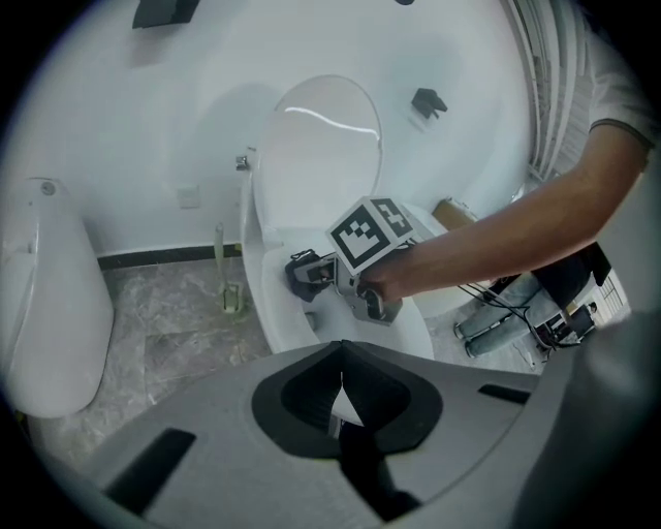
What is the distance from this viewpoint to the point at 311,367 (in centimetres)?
7.3

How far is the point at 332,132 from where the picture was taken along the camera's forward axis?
30.7cm

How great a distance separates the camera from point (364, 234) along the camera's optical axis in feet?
0.528

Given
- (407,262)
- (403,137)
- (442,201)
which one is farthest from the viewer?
(442,201)

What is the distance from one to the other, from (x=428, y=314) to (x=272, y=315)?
0.945 metres

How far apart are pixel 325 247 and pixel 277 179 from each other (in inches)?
8.10

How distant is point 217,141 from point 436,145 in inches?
46.65

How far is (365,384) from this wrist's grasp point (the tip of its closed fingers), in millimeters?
38

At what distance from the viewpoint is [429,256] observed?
158 mm

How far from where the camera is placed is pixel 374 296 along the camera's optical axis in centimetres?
20.0

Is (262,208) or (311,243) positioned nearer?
(262,208)

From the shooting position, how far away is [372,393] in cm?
7.2

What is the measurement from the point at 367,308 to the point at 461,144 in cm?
145.8

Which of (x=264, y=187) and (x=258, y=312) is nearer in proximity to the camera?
(x=258, y=312)

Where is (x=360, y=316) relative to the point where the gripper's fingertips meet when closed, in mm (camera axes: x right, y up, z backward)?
(29, -21, -107)

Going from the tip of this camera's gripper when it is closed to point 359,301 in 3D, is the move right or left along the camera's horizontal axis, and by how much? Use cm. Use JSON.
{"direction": "right", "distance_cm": 2.5}

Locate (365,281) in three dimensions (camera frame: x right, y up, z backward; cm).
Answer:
(3.8, -2.1, -19.8)

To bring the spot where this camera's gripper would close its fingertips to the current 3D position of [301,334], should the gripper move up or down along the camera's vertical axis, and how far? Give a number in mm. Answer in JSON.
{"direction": "down", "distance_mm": 65}

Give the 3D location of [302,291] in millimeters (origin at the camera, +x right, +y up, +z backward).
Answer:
(-60, -49, -277)

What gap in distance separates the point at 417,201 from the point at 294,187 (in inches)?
44.28

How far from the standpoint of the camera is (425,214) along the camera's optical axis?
96.0 centimetres

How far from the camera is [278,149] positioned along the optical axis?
10.41 inches

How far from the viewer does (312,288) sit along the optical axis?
267mm

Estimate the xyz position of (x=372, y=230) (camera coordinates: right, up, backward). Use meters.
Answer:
(0.038, 0.035, -0.156)

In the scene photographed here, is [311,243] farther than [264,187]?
Yes

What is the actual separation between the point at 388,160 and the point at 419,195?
1.593 ft

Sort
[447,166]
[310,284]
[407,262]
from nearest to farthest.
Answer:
1. [407,262]
2. [310,284]
3. [447,166]
